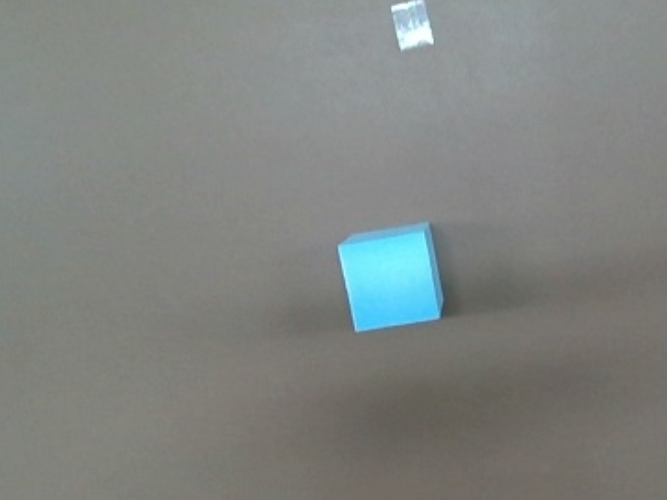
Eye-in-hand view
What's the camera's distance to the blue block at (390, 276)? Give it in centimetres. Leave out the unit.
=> 47.9
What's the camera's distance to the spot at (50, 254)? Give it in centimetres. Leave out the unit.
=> 57.1
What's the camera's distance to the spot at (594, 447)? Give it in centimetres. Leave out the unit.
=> 52.1
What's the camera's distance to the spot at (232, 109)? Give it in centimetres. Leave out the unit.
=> 53.0
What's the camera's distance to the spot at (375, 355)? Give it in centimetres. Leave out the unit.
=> 54.0
